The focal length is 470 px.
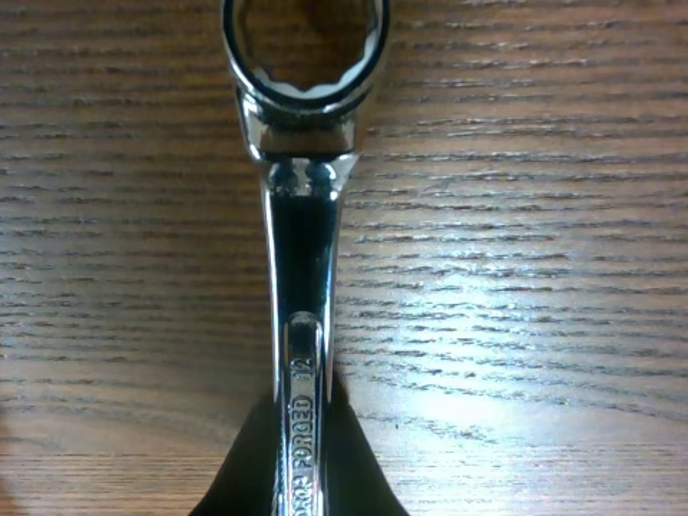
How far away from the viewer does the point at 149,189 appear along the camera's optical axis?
70 millimetres

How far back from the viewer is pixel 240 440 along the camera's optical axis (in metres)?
0.073

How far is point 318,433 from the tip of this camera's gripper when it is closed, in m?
0.005

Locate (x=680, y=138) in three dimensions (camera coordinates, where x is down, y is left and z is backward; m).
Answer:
(-0.018, -0.049, -0.072)

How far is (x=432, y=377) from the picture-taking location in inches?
3.70

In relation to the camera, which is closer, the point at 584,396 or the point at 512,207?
the point at 512,207

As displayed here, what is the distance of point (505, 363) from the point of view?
0.093m

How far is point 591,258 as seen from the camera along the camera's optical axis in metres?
0.082

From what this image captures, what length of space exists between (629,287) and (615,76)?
0.038m

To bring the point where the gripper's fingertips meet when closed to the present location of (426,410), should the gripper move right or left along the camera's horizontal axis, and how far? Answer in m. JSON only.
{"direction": "right", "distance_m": 0.026}

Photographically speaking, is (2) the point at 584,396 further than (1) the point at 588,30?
Yes

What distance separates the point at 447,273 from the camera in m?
0.082

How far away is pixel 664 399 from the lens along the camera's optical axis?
0.331 ft

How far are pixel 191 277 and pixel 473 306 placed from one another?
1.97 inches

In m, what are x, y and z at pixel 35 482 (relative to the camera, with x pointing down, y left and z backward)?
(0.054, 0.073, -0.104)

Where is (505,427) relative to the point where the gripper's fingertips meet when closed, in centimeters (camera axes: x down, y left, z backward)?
(0.2, -4.3, -0.8)

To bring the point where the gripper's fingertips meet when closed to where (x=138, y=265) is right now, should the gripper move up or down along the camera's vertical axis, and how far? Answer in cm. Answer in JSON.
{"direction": "up", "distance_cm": 3.3}

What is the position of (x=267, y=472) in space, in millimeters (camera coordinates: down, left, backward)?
(31, 11, -67)

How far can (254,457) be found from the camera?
6.8 centimetres

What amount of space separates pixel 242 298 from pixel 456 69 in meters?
0.050

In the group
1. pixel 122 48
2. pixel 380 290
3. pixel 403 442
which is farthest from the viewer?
pixel 403 442

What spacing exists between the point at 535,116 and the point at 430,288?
3.2 cm

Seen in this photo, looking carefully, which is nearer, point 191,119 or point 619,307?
point 191,119

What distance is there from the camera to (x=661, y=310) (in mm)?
89

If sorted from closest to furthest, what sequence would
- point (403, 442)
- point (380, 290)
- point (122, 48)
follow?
point (122, 48) → point (380, 290) → point (403, 442)

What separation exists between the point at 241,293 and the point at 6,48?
0.050 meters

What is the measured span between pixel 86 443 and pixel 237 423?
3.5 cm
